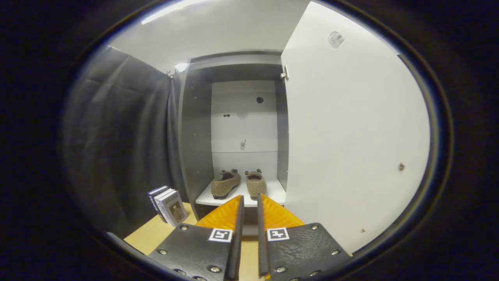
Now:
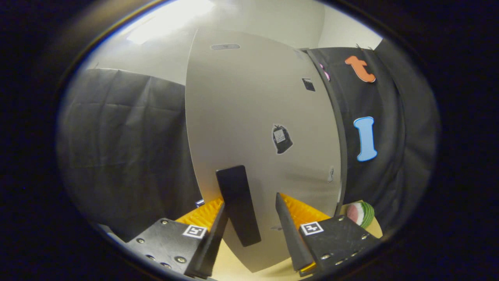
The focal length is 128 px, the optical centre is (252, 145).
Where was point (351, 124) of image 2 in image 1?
hidden
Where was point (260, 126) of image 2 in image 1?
moved
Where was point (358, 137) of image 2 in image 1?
hidden
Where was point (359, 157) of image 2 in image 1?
hidden
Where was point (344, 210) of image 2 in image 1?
hidden
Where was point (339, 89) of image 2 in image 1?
hidden
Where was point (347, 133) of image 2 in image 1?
hidden
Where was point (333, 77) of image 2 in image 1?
hidden
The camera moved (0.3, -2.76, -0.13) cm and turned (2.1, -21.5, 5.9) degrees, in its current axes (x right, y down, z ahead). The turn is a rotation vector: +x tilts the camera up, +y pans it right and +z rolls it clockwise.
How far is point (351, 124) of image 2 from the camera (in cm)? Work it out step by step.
Same point in image 1: hidden, so can't triangulate
Depth by eye ≈ 61.0 cm
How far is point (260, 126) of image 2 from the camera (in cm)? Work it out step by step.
Same point in image 1: it moved, so can't triangulate
Depth by eye ≈ 16.4 cm
